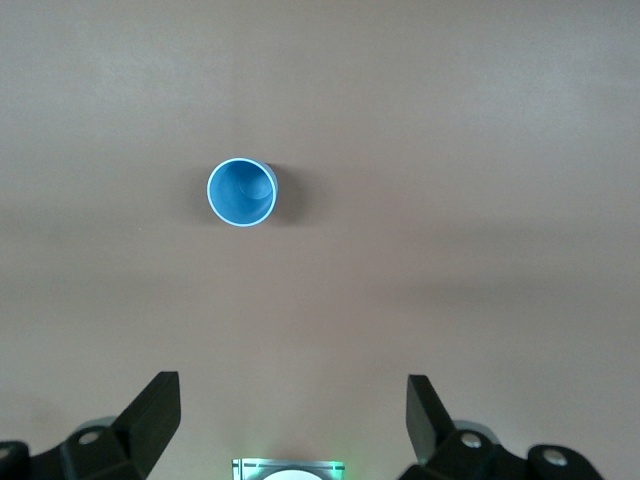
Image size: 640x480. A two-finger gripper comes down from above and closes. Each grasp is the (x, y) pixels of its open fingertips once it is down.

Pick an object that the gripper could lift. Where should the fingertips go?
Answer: [[221, 159], [266, 221]]

